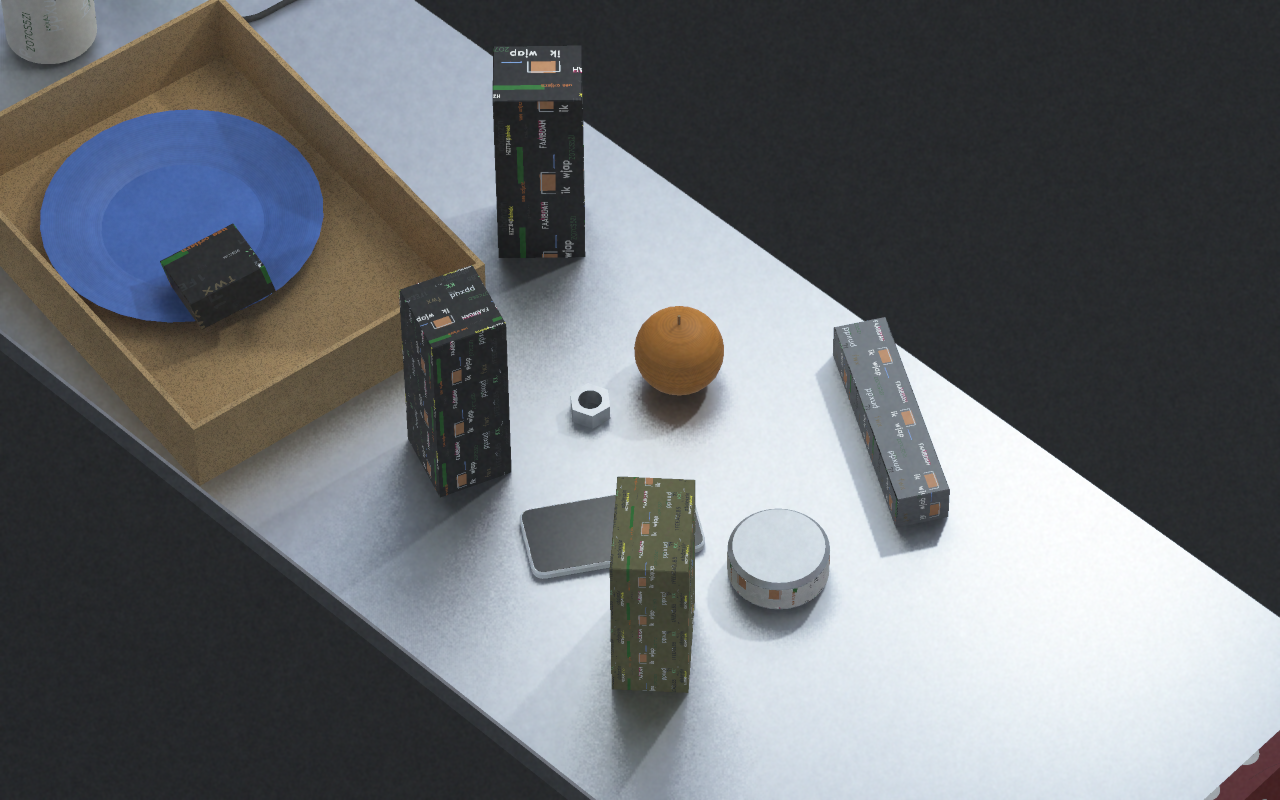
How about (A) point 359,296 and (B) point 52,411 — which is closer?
(A) point 359,296

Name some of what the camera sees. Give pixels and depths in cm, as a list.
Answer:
- box (539, 151): 463.0 cm
- nut (586, 397): 462.7 cm

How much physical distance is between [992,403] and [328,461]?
140.8 centimetres

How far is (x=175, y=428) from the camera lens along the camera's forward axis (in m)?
4.56

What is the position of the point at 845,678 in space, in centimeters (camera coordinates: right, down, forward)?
(16.8, 22.8, 444.7)

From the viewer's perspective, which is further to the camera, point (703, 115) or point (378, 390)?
point (703, 115)

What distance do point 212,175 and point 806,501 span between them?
632 mm

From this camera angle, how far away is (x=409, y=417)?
15.014 feet

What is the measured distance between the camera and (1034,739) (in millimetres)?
4407

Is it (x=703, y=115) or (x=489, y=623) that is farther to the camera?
(x=703, y=115)

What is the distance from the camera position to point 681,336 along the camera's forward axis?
459.0cm

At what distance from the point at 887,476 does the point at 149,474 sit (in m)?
1.45

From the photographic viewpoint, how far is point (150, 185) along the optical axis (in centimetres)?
478.4

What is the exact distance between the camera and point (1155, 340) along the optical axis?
5.90 m

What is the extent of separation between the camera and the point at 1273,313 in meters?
5.92

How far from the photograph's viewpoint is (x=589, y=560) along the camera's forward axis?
451.5cm

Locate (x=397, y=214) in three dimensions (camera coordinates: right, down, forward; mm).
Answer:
(-211, -162, 4729)

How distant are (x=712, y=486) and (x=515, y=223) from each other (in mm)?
309
